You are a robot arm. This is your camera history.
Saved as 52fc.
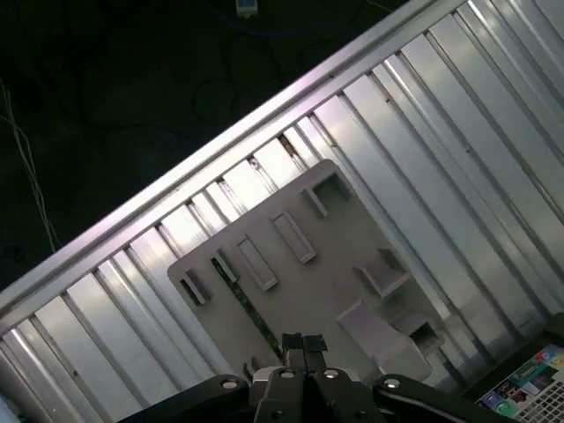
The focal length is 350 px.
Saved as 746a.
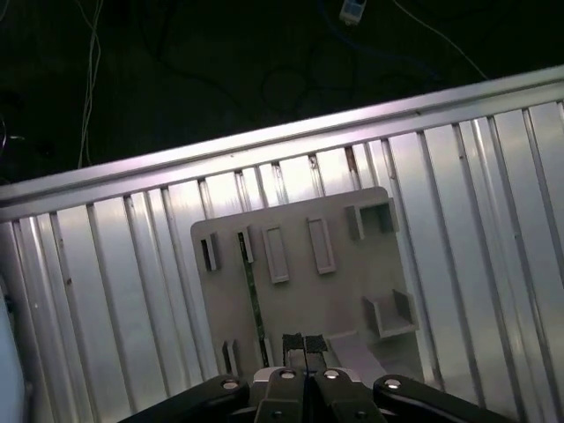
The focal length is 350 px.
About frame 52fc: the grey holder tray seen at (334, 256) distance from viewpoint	36.0 cm
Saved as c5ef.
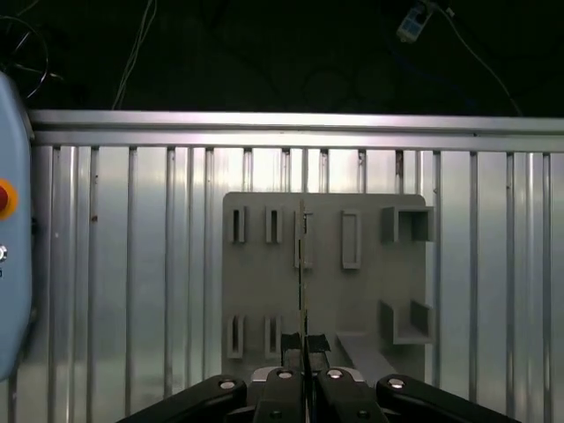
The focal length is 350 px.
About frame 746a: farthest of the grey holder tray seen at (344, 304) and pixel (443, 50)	Pixel (443, 50)
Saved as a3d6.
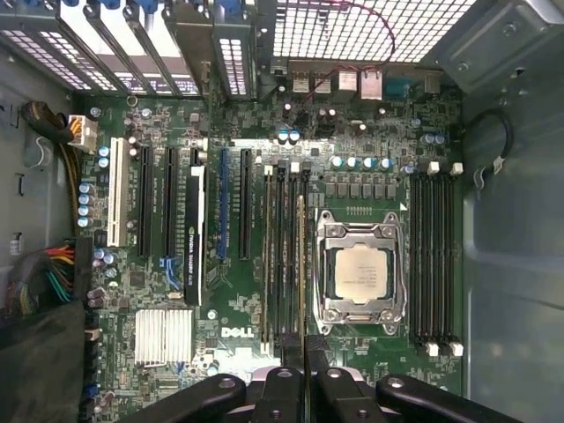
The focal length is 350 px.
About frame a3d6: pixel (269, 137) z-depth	29.5 cm
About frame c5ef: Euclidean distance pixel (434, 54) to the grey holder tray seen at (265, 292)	120.0 cm
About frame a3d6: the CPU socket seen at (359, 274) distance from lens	28.7 cm
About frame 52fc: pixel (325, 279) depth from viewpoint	35.9 cm
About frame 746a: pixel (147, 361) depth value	36.1 cm
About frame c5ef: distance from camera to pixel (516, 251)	36.6 cm
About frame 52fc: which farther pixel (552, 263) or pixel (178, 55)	Pixel (178, 55)
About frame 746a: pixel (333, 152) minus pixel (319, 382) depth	25.7 cm
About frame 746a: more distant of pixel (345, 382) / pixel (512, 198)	Pixel (512, 198)
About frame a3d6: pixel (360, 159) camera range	29.8 cm
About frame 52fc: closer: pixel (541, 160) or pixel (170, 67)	Pixel (541, 160)
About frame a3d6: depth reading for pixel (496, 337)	25.7 cm
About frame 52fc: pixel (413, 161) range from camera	37.5 cm
